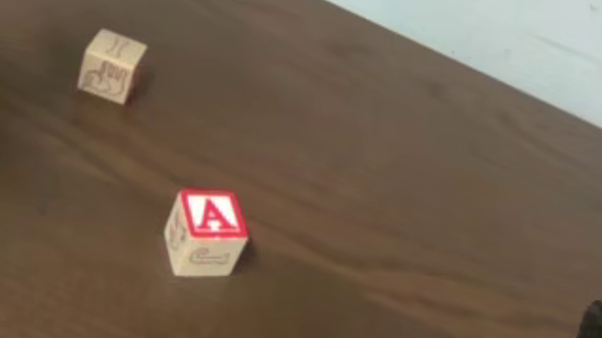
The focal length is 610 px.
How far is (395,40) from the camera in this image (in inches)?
23.47

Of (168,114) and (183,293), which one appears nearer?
(183,293)

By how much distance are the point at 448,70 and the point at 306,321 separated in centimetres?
35.6

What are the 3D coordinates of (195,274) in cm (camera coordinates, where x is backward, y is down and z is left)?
(-30.2, 5.1, 5.2)

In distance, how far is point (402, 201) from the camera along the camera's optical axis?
0.413 m

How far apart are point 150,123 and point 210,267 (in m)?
0.112

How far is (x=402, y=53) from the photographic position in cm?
58.0

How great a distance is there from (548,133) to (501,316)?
10.39 inches

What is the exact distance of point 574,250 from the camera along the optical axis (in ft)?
1.479

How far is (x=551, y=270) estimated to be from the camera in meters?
0.423

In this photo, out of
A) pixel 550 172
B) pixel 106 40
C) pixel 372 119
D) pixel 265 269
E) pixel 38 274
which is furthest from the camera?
pixel 550 172

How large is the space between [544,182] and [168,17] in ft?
1.072

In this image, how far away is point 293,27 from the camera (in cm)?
53.3

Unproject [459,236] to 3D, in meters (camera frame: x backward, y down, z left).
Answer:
(-0.408, 0.044, -0.103)

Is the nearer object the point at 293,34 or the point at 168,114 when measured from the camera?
the point at 168,114

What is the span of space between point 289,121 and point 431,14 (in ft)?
0.853

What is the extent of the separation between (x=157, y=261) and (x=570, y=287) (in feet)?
0.907

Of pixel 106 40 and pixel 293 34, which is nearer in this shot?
pixel 106 40

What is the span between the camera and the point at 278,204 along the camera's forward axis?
36.2 centimetres

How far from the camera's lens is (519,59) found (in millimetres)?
625

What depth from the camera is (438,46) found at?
62.8cm

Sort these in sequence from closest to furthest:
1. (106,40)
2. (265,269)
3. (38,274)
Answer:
1. (38,274)
2. (265,269)
3. (106,40)

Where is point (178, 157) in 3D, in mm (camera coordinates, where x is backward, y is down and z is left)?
(-358, -7, 73)
